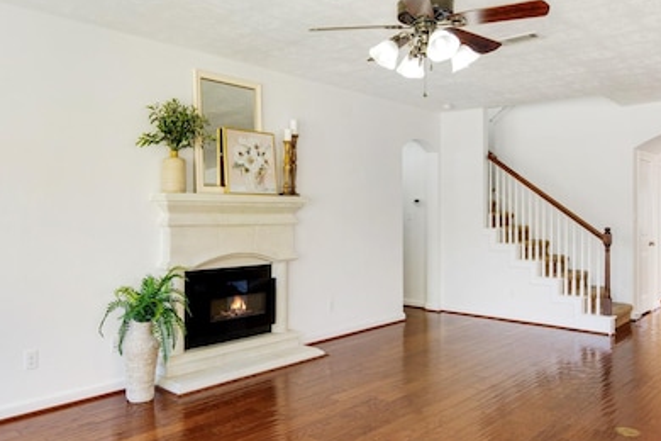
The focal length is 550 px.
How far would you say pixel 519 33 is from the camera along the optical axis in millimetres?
4073

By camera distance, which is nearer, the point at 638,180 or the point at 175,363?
the point at 175,363

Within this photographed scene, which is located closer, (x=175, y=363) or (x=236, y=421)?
(x=236, y=421)

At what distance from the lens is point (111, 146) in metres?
4.03

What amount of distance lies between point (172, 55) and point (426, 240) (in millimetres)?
4463

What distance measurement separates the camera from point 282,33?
13.3 ft

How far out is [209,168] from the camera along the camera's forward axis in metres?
4.60

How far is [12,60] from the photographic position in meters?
3.57

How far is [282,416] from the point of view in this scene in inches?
144

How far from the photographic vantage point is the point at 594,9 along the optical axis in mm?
3597

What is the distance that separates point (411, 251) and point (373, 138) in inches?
85.9

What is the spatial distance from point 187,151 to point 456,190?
404 centimetres

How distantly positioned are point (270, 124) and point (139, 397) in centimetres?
263

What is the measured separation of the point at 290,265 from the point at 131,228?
1.69 m

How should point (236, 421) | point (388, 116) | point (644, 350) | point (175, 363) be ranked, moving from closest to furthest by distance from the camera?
point (236, 421), point (175, 363), point (644, 350), point (388, 116)

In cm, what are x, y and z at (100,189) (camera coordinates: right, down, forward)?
(-167, -23, 398)

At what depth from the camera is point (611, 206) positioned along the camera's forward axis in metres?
6.99

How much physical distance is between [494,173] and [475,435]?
455cm

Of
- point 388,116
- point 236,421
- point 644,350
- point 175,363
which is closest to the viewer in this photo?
point 236,421

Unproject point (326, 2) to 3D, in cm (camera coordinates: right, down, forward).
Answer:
(-3, -135, 344)

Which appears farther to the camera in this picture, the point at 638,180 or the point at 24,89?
the point at 638,180

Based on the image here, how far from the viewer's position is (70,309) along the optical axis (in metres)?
3.83

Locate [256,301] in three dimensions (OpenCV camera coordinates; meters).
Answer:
(-0.68, 0.75, 5.06)
